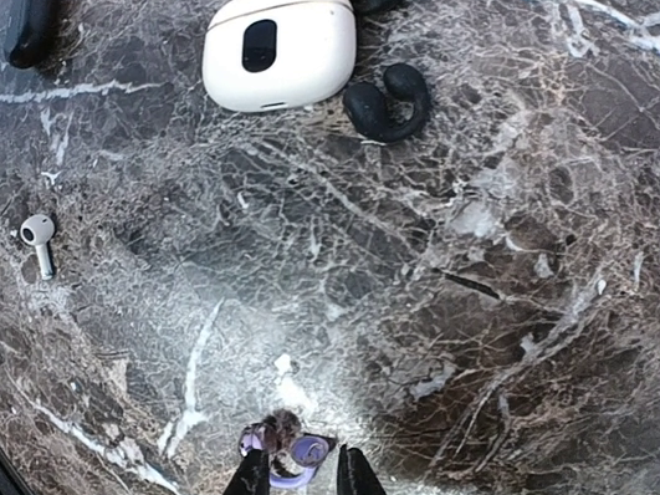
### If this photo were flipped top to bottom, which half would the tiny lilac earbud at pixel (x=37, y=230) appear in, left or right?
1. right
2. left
2.

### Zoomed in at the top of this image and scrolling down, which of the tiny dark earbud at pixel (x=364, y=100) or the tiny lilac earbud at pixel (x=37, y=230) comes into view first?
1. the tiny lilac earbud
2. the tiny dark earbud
2.

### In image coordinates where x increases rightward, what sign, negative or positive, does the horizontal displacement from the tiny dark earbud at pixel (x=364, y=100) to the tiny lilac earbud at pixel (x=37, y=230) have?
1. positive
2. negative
2.

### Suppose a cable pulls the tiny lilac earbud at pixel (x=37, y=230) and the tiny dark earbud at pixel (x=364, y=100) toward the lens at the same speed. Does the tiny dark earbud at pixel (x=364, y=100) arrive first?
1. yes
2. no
1.

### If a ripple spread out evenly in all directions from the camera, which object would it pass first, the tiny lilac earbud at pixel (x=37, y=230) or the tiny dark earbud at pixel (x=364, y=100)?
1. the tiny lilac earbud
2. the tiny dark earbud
2.

